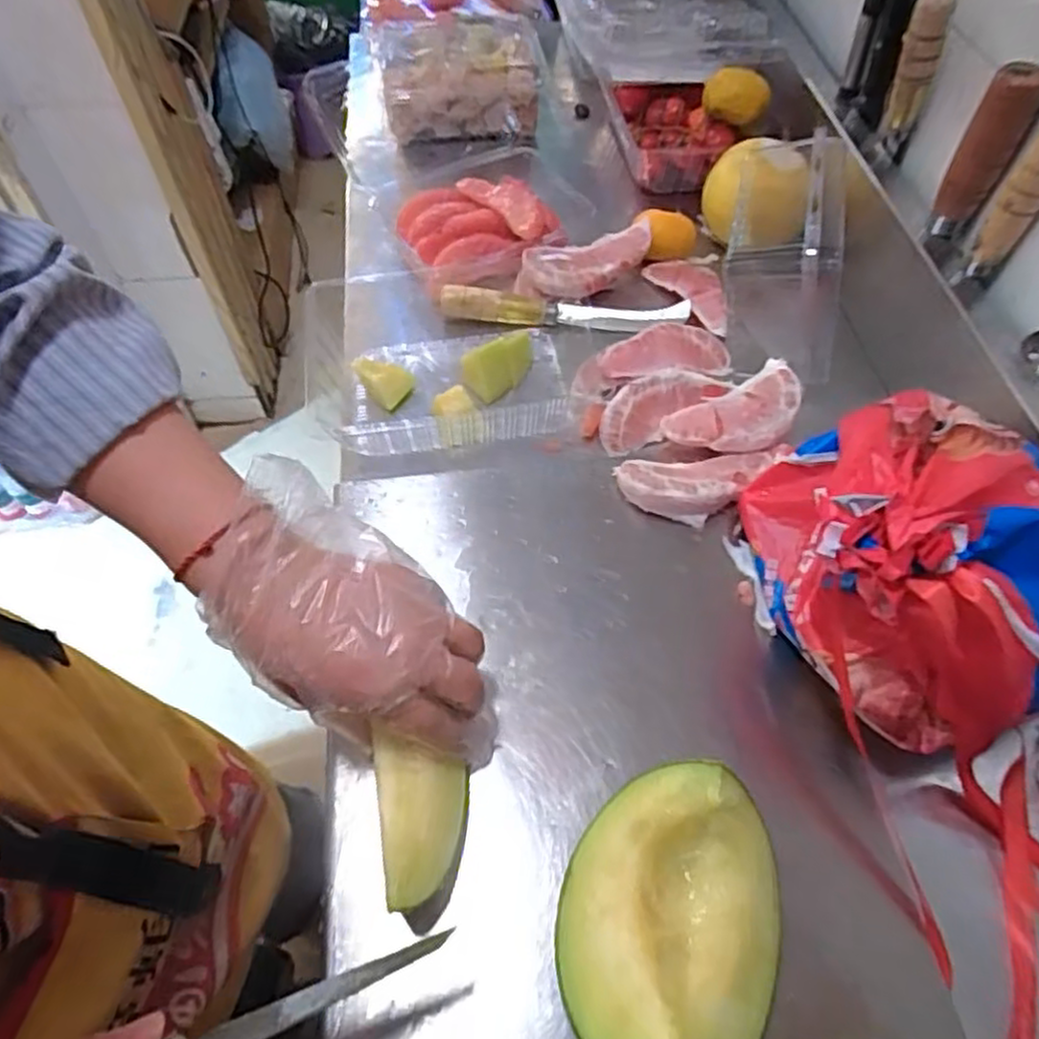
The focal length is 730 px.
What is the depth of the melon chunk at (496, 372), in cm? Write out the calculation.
Opposite edges: (462, 382), (533, 349)
Actual span ≈ 6.0 cm
Span in pixels = sqrt((533 - 462)^2 + (382 - 349)^2) = 78 px
Depth = focal length * actual span / span in pixels = 730 * 6.0 / 78 = 56.2 cm
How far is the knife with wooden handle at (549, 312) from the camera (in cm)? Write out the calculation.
Opposite edges: (438, 302), (690, 319)
Actual span ≈ 20.9 cm
Span in pixels = sqrt((690 - 438)^2 + (319 - 302)^2) = 253 px
Depth = focal length * actual span / span in pixels = 730 * 20.9 / 253 = 60.3 cm
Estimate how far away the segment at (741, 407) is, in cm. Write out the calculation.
Opposite edges: (667, 440), (793, 371)
Actual span ≈ 10.3 cm
Span in pixels = sqrt((793 - 667)^2 + (440 - 371)^2) = 144 px
Depth = focal length * actual span / span in pixels = 730 * 10.3 / 144 = 52.2 cm
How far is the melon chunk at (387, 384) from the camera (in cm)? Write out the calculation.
Opposite edges: (359, 357), (404, 402)
Actual span ≈ 4.8 cm
Span in pixels = sqrt((404 - 359)^2 + (402 - 357)^2) = 64 px
Depth = focal length * actual span / span in pixels = 730 * 4.8 / 64 = 54.8 cm
